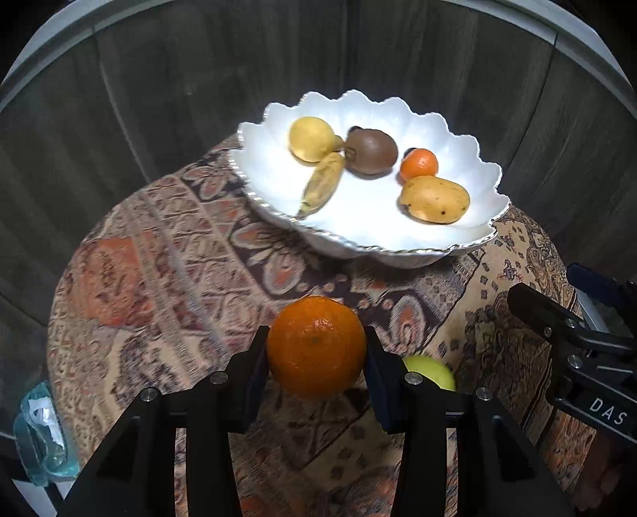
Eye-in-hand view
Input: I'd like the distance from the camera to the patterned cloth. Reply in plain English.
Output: The patterned cloth sits 19.6 cm from the camera.
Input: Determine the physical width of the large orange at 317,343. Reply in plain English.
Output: The estimated width of the large orange at 317,343 is 3.9 cm.
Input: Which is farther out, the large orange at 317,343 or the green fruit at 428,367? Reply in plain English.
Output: In this photo, of the large orange at 317,343 and the green fruit at 428,367, the more distant one is the green fruit.
